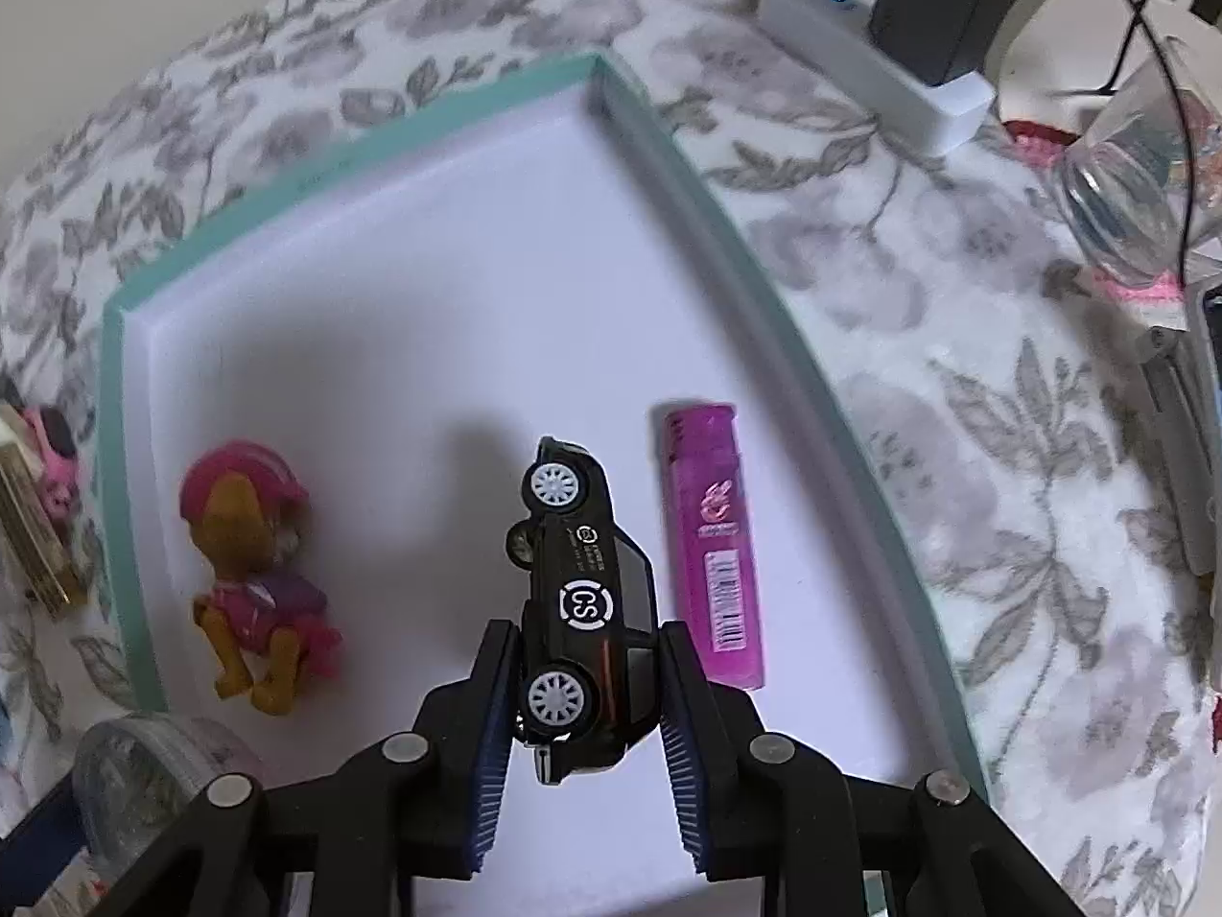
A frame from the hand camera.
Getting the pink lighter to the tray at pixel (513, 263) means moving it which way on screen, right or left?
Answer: left
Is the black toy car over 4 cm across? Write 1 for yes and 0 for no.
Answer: 0
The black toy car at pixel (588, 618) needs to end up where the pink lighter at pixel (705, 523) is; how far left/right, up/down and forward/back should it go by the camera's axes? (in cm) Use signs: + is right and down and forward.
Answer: [+3.2, -1.4, +4.7]
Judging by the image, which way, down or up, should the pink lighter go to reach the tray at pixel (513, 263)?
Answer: up
